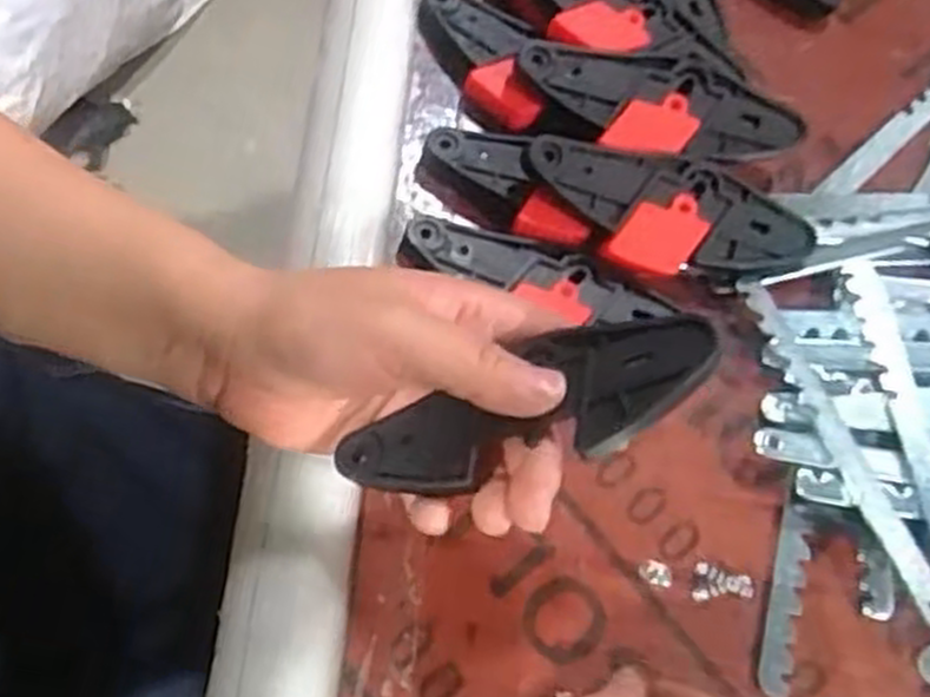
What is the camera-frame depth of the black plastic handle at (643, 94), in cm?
40.5
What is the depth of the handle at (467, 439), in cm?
30.1
